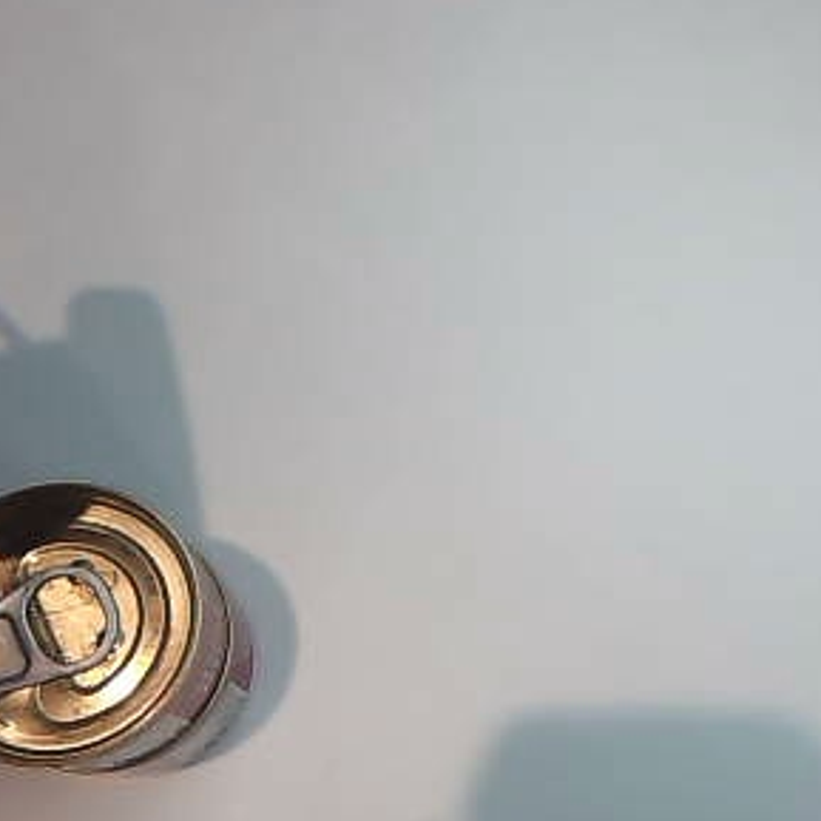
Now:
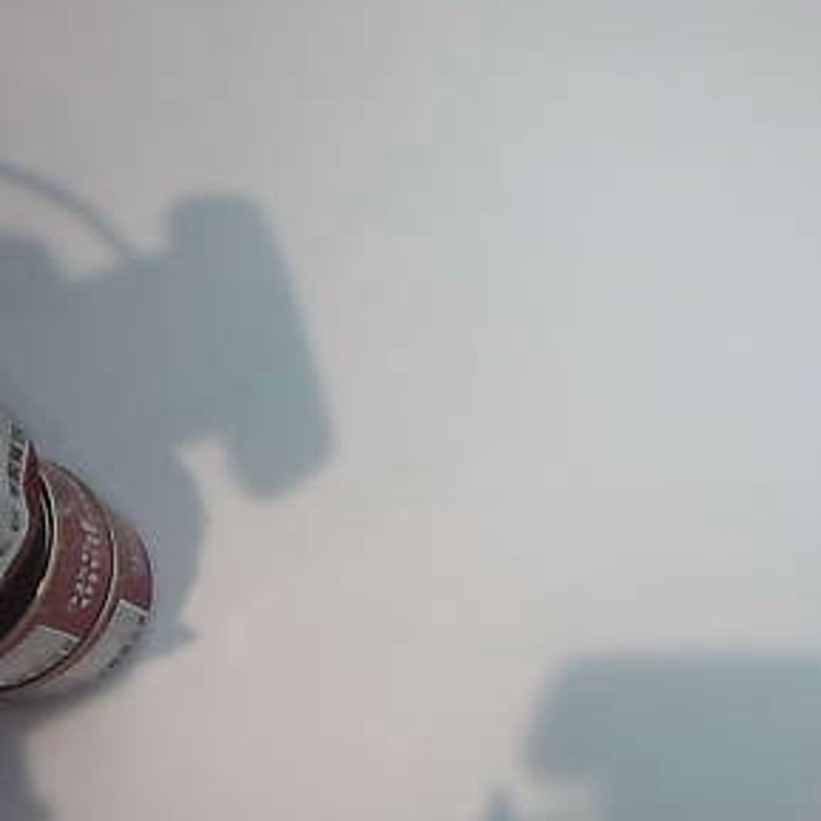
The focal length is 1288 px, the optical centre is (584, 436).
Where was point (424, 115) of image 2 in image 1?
[606, 246]
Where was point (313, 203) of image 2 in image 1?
[490, 327]
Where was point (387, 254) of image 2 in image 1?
[560, 385]
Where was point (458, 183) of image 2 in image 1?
[636, 319]
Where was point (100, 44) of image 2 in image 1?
[290, 148]
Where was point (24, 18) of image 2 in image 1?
[216, 115]
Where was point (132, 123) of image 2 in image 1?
[315, 231]
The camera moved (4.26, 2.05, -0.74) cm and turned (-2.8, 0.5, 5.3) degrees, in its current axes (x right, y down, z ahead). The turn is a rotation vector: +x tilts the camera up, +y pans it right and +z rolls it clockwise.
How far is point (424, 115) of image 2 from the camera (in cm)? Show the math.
Match in image 1: (606, 246)
Lens distortion: small
Without the rotation = (606, 246) rotated by (2.8, -0.5, -5.3) degrees = (574, 181)
Disparity in x = 574 - 424 = 150 px
Pixels from centre = 574 - 584 = -10 px
Depth = (focal length · move right - pixels from centre · move ahead) / disparity = (1288 · 4.26 - (-10) · (-0.74)) / 150 = (5486.88 - 7.4) / 150 = 5479.48 / 150 = 36.5 cm
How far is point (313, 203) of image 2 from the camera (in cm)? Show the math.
Match in image 1: (490, 327)
Lens distortion: small
Without the rotation = (490, 327) rotated by (2.8, -0.5, -5.3) degrees = (466, 273)
Disparity in x = 466 - 313 = 153 px
Pixels from centre = 466 - 584 = -118 px
Depth = (focal length · move right - pixels from centre · move ahead) / disparity = (1288 · 4.26 - (-118) · (-0.74)) / 153 = (5486.88 - 87.32) / 153 = 5399.56 / 153 = 35.3 cm
